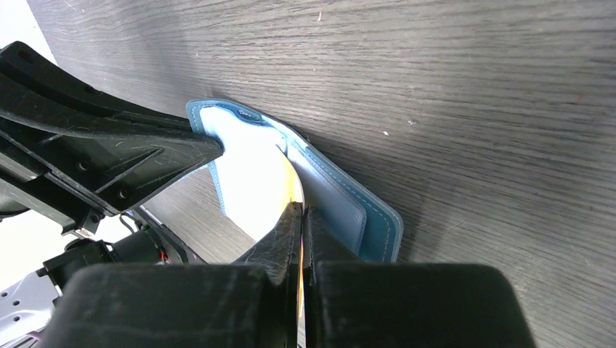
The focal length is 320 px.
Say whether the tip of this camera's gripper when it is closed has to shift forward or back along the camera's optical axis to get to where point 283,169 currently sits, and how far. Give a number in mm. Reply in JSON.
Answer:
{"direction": "forward", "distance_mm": 19}

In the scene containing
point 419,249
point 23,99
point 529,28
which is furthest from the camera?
point 23,99

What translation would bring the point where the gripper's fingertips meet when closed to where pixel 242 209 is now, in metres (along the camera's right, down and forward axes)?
(-0.045, 0.008, 0.075)

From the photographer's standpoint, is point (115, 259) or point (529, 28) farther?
point (115, 259)

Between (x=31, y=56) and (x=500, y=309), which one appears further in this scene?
(x=31, y=56)

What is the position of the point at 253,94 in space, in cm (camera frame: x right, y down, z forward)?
(-3.1, -4.4, 17.2)

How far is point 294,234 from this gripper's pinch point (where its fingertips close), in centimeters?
4.8

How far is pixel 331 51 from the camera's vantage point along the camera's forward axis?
123mm

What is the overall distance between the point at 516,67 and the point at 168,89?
0.239 metres

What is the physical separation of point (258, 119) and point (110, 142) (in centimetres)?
8.9

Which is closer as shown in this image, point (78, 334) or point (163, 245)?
point (78, 334)

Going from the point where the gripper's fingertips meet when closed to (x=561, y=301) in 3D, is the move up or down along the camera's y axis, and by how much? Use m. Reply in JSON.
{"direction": "down", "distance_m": 0.024}

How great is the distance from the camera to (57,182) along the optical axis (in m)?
0.181

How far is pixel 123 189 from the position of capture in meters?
0.204

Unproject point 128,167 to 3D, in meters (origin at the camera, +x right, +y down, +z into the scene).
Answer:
(-0.112, -0.005, 0.193)

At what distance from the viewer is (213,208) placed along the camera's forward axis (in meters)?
0.292

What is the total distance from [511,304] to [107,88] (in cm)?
44.3

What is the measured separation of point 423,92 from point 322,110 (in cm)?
4.8

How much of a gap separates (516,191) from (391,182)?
0.149 feet

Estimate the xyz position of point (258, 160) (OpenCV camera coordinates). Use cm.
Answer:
(-3.0, -0.9, 18.5)

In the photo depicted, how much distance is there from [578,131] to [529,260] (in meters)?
0.046

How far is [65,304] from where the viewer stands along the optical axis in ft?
0.105

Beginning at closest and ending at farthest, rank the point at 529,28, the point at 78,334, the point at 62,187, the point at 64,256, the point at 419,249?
the point at 78,334
the point at 529,28
the point at 419,249
the point at 62,187
the point at 64,256

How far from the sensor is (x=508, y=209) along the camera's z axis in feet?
0.330

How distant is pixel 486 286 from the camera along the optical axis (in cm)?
3.3

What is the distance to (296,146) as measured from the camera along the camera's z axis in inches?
6.07

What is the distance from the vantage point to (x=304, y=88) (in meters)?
0.143
